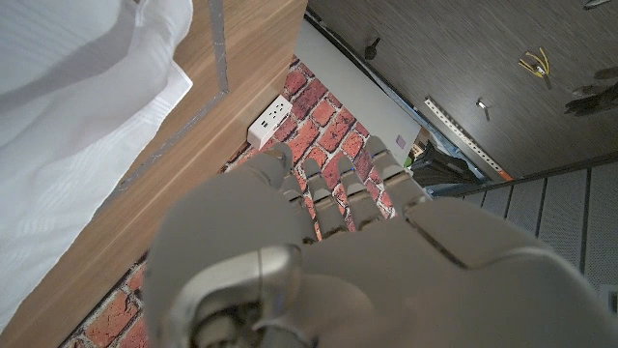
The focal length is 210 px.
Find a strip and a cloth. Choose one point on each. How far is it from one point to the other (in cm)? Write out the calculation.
Strip: pixel (271, 116), depth ≈ 59.0 cm
Cloth: pixel (68, 116), depth ≈ 16.5 cm
Difference across the image ≈ 14.7 cm
Depth difference = 59.0 - 16.5 = 42.5 cm
Distance = √(difference across the image² + depth difference²) = √(14.7² + 42.5²) = 45.0 cm
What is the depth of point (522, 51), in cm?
114.2
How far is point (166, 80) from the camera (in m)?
0.223
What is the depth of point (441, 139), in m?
1.784
